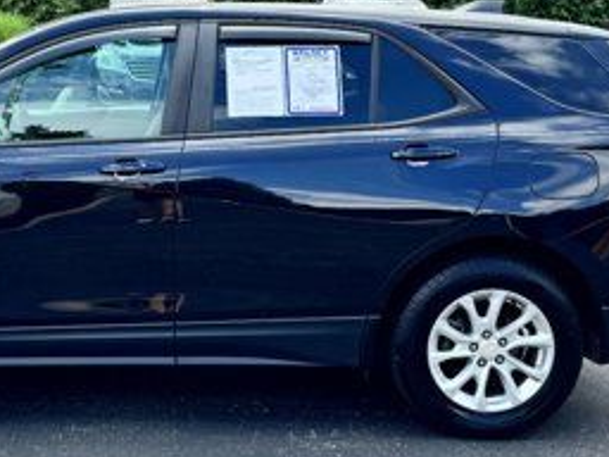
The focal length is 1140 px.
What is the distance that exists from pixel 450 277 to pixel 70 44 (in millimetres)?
1793

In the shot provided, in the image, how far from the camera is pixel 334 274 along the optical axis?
4.57 metres

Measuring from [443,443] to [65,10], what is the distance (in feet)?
62.5

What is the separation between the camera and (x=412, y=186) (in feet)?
15.0

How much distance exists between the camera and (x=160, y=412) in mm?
4877

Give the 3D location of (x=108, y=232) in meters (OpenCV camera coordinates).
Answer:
(-0.77, 0.01, 4.41)

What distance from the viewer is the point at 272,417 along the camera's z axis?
16.1 feet

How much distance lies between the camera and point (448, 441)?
15.6 ft

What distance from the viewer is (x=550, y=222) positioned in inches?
184

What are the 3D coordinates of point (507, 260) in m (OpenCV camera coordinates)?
(0.81, 0.13, 4.72)

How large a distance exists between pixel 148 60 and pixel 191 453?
5.17ft

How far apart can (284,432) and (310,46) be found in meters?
1.59

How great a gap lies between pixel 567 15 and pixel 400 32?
58.0ft

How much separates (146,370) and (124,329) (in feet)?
1.18

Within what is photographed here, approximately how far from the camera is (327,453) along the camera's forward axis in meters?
4.54

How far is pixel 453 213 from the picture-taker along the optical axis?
459 centimetres

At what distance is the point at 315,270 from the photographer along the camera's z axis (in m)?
4.55

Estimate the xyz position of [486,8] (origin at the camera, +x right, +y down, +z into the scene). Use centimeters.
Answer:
(90, -110, 579)
